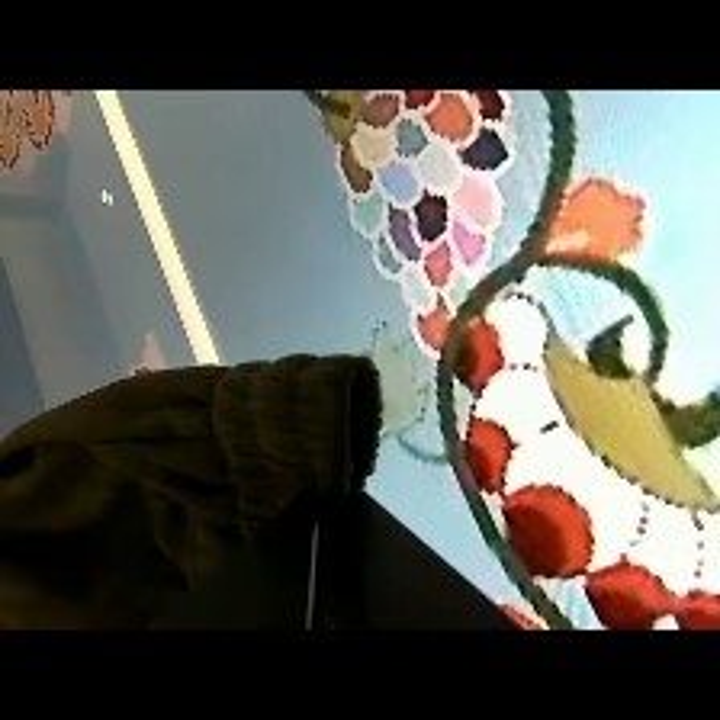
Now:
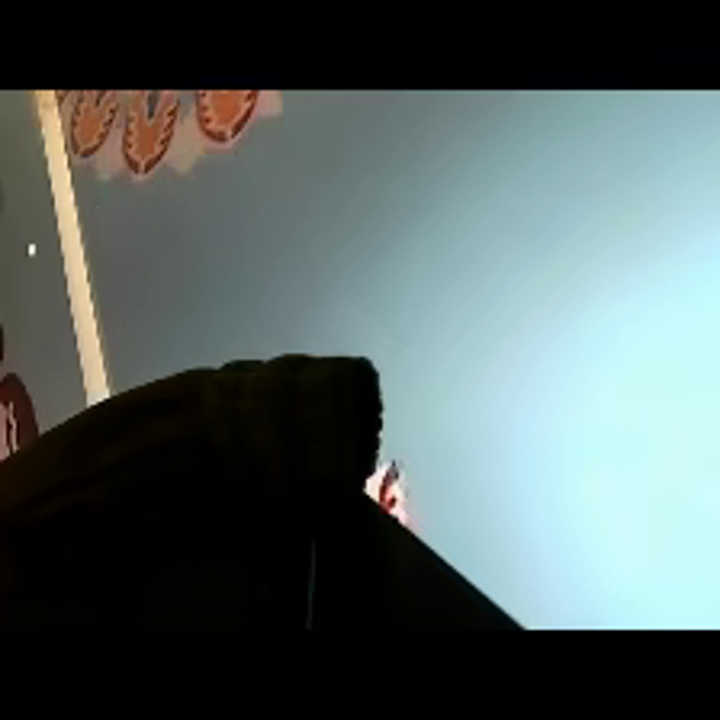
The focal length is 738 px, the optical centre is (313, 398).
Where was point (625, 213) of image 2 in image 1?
out of view
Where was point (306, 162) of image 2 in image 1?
out of view
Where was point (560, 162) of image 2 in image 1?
out of view
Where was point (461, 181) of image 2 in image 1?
out of view
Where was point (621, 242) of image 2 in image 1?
out of view
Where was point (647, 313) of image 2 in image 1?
out of view
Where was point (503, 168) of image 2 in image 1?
out of view
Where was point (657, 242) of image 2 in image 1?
out of view
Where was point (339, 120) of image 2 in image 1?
out of view
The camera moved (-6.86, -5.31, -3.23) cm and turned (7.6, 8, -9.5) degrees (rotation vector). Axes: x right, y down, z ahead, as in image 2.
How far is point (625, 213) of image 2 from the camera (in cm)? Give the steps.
Same point in image 1: out of view, so can't triangulate
Depth by eye ≈ 26.7 cm
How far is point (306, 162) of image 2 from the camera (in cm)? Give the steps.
Same point in image 1: out of view, so can't triangulate
Depth by eye ≈ 36.7 cm
